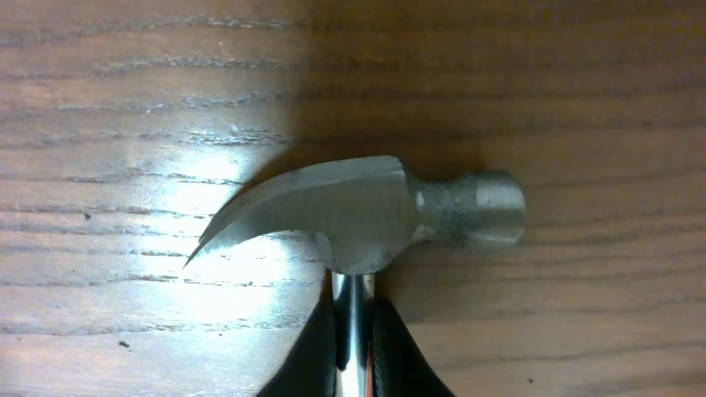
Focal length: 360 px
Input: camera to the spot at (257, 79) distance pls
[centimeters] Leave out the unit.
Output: 6.9
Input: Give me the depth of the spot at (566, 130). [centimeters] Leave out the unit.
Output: 7.3
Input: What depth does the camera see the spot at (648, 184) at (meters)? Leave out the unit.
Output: 0.079
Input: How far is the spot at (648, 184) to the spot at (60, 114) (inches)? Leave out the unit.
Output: 5.0
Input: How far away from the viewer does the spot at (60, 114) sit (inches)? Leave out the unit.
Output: 2.8
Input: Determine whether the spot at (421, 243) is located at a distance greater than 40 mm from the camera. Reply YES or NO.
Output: YES
